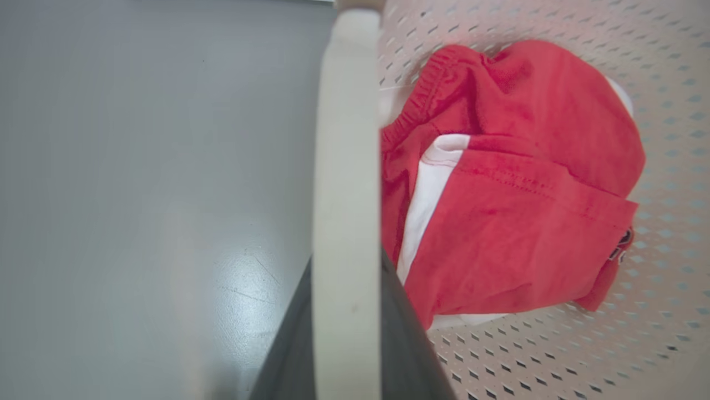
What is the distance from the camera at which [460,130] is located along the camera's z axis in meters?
0.164

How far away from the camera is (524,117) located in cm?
15.9

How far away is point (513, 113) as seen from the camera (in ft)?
0.522
